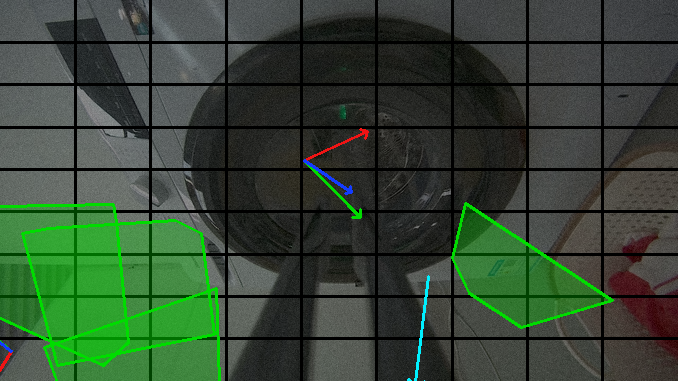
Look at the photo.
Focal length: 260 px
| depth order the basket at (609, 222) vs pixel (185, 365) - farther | Pixel (185, 365) |
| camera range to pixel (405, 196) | 19 inches |
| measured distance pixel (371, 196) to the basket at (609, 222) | 14 inches |
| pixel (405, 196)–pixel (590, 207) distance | 10 inches |
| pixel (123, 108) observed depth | 15 inches |
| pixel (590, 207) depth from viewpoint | 14 inches |
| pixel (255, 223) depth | 18 inches |
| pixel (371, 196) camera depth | 19 inches |
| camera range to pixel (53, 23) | 13 inches |
